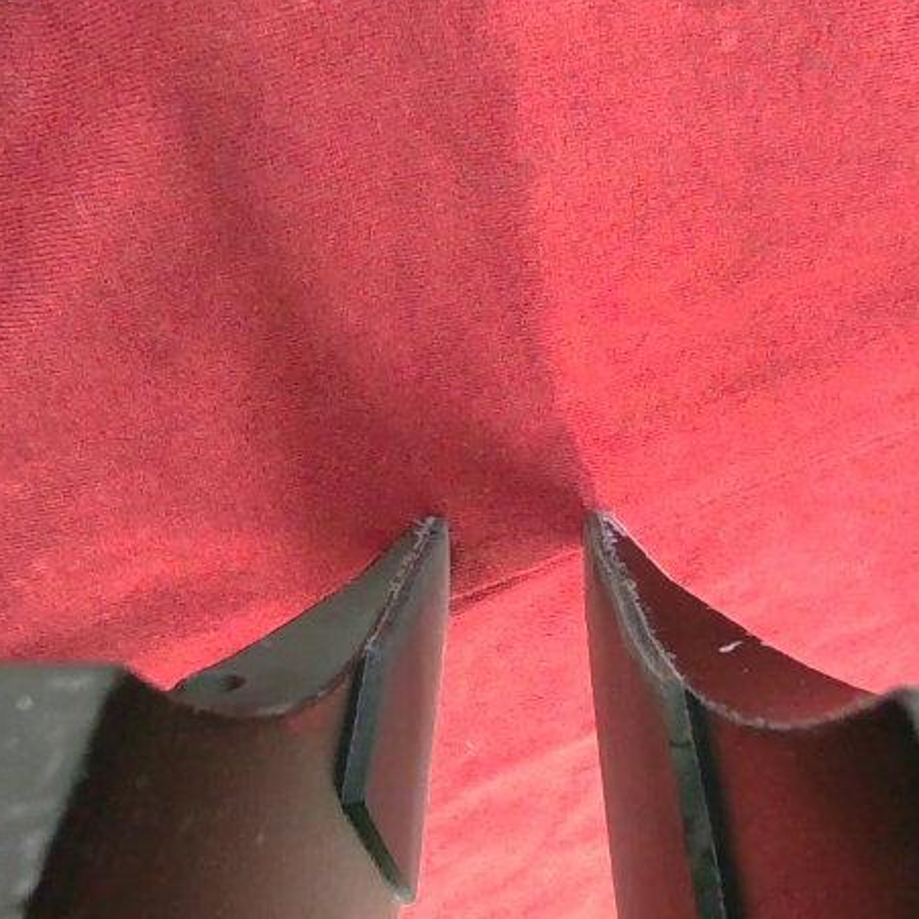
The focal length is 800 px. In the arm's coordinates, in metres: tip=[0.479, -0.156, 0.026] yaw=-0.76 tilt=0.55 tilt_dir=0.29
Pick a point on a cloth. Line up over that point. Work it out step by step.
Cloth: pixel (259, 255)
Where the gripper would land: (504, 519)
Gap right in the image ~ -0.038 m
Gap up in the image ~ 0.053 m
Image right, in the arm's axes = (cos(yaw), sin(yaw)) = (cos(-0.76), sin(-0.76)) = (0.725, -0.689)
Image up, in the arm's axes = (-sin(yaw), cos(yaw)) = (0.689, 0.725)
Move = gap right * image right + gap up * image up = -0.038 * (0.725, -0.689) + 0.053 * (0.689, 0.725) = (0.009, 0.065) m
Target = tip + move = (0.479, -0.156) + (0.009, 0.065) = (0.488, -0.091) m
Distance to move = sqrt(0.009**2 + 0.065**2) = 0.066 m
Lined up to begin with (within 0.02 m)? 0.066 >= 0.02, so no
